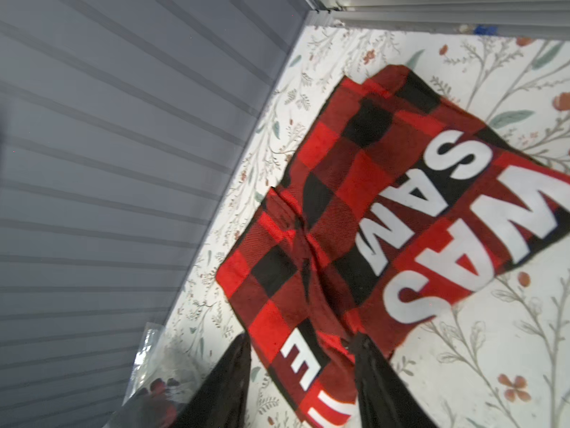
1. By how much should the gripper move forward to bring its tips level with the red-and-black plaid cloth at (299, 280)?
4.3 inches.
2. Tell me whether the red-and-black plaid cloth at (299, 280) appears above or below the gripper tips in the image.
Above.
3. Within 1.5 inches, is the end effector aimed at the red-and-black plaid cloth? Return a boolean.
False
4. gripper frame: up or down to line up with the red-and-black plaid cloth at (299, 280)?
Down.
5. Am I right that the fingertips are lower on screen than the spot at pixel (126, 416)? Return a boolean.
False.
